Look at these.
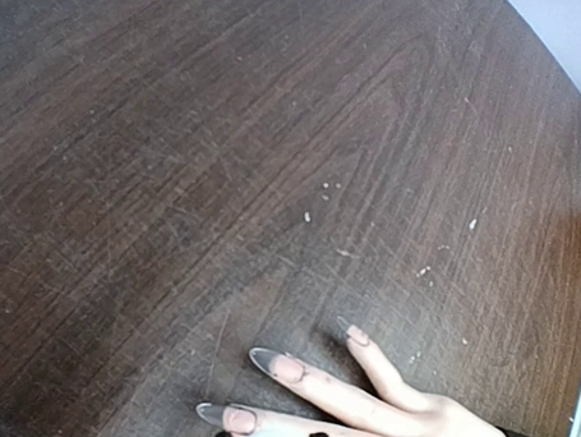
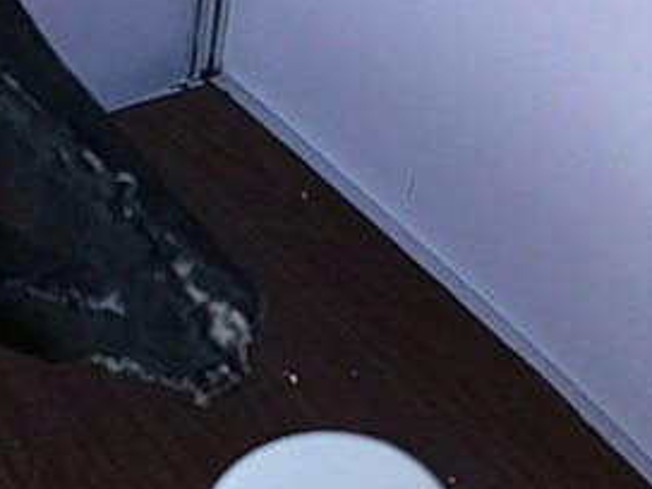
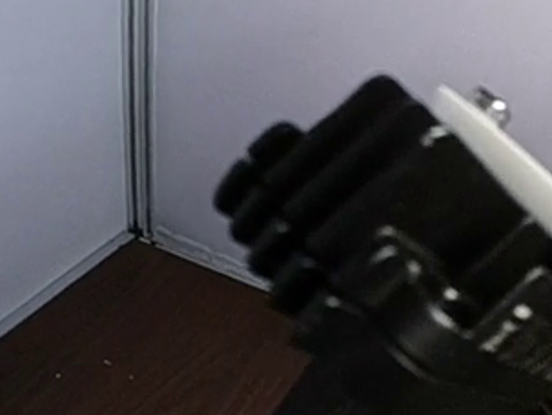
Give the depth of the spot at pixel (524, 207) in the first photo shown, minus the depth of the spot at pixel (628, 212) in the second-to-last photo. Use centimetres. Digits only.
-28
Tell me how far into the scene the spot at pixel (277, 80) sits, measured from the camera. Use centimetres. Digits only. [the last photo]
72
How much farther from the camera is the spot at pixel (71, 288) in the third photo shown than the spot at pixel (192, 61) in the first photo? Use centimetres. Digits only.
56
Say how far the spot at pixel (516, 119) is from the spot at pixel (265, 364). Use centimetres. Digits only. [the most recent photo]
39
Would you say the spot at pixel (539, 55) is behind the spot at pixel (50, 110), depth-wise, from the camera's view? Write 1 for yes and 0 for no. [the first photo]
1
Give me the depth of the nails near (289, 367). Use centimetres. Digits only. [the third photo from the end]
16
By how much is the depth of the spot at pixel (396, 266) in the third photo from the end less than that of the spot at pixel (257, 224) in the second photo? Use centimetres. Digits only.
49
